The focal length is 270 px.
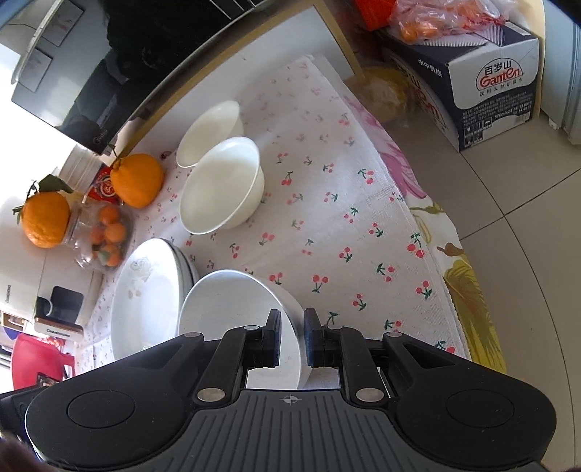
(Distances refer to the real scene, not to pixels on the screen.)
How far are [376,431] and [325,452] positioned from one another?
0.038ft

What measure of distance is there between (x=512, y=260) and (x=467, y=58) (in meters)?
0.365

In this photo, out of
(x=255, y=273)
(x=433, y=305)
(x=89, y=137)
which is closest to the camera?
(x=433, y=305)

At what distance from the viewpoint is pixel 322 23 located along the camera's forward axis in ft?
1.069

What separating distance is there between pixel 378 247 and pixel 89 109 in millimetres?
479

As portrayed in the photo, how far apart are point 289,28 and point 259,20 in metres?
0.054

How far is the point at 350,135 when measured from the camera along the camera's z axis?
0.812ft

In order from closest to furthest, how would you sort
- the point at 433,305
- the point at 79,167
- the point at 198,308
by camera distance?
the point at 433,305
the point at 198,308
the point at 79,167

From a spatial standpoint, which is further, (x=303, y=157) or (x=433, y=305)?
(x=303, y=157)

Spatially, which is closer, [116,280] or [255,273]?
[255,273]

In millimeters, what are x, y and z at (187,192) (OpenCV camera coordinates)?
(-124, -69, 302)

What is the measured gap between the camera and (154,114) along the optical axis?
0.411m

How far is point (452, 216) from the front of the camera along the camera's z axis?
1.539 feet

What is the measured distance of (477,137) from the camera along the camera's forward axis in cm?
44.8

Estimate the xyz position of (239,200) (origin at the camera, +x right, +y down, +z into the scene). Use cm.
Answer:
(-6.0, -5.8, 30.6)

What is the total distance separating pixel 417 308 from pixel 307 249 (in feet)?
0.350

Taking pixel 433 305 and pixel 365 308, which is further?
pixel 365 308

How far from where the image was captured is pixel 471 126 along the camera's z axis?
16.51 inches

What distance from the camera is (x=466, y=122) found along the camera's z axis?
41.1cm

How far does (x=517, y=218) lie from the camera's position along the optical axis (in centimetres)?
38.7

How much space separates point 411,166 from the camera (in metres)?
0.545

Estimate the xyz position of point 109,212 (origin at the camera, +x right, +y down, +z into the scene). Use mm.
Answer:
(-335, -71, 415)

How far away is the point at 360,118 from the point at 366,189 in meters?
0.095
